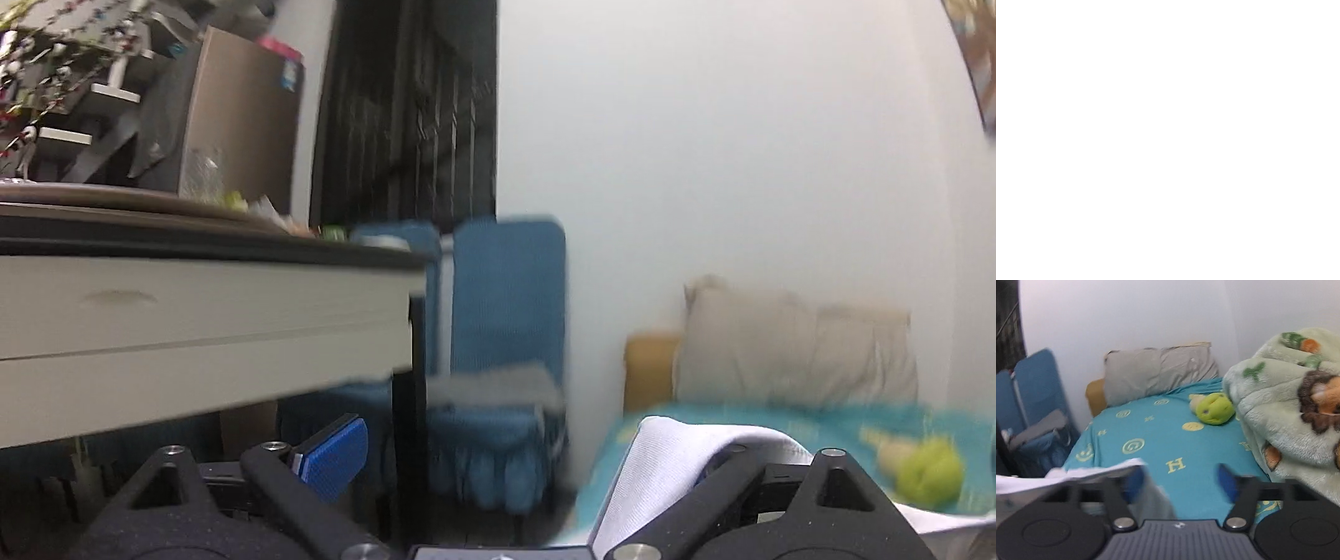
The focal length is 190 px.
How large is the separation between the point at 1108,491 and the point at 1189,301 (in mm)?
1424

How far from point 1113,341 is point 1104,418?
1.886 ft

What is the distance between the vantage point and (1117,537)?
49 millimetres

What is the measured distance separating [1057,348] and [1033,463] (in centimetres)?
80.6

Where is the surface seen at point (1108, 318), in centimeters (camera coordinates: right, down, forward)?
(-41.9, -69.1, 114.8)

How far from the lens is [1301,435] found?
0.196 m

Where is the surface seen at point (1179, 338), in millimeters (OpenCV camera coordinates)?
(74, -569, 1256)

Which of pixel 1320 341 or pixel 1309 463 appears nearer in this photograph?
pixel 1309 463

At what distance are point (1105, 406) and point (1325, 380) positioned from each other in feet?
3.758

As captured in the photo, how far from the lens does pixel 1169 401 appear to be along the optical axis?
0.970 metres

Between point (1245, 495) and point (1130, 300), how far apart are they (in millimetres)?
1394

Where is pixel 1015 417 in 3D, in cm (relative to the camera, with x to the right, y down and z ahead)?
(-119.9, -2.2, 114.9)

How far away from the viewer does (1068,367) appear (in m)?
1.208

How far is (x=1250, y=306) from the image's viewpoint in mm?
992

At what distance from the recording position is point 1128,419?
0.862 m

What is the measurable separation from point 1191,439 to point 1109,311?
108.9 centimetres

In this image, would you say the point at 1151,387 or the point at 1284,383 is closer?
the point at 1284,383

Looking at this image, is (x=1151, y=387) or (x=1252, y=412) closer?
(x=1252, y=412)

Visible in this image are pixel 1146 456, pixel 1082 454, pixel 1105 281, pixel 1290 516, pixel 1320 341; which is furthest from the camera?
pixel 1105 281

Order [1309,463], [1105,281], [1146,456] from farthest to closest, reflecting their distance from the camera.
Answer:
[1105,281]
[1146,456]
[1309,463]

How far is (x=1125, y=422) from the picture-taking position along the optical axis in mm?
822

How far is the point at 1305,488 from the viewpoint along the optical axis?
2.74 inches

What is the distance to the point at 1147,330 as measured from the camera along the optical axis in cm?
121.2
